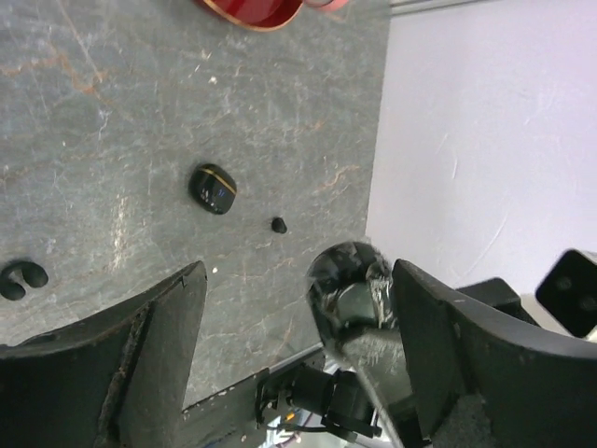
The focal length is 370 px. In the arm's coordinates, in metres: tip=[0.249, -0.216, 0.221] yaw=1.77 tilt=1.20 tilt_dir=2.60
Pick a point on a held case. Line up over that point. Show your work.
Held case: pixel (350, 281)
Going straight down, the gripper lands at: (43, 235)
Offset right in the image ≈ 0.008 m
Offset up in the image ≈ -0.004 m
Image right, in the arm's axes = (cos(yaw), sin(yaw)) = (cos(1.77), sin(1.77)) = (-0.198, 0.980)
Image up, in the arm's axes = (-sin(yaw), cos(yaw)) = (-0.980, -0.198)
Move = offset right × image right + offset up × image up = 0.008 × (-0.198, 0.980) + (-0.004) × (-0.980, -0.198) = (0.002, 0.009) m
Goal = tip + move = (0.249, -0.216) + (0.002, 0.009) = (0.251, -0.207) m
Length of the move = √(0.002² + 0.009²) = 0.009 m
Lined up to begin with (within 0.02 m)? 0.009 < 0.02, so yes
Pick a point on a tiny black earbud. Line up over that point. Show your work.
Tiny black earbud: pixel (278, 225)
Going straight down, the gripper lands at: (43, 235)
Offset right in the image ≈ 0.282 m
Offset up in the image ≈ -0.023 m, after correcting for the viewing angle (in raw pixels, the point is above the landing spot)
Image right, in the arm's axes = (cos(yaw), sin(yaw)) = (cos(1.77), sin(1.77)) = (-0.198, 0.980)
Image up, in the arm's axes = (-sin(yaw), cos(yaw)) = (-0.980, -0.198)
Move = offset right × image right + offset up × image up = 0.282 × (-0.198, 0.980) + (-0.023) × (-0.980, -0.198) = (-0.033, 0.281) m
Goal = tip + move = (0.249, -0.216) + (-0.033, 0.281) = (0.216, 0.065) m
Length of the move = √((-0.033)² + 0.281²) = 0.283 m
Lined up to begin with (within 0.02 m)? 0.283 ≥ 0.02, so no
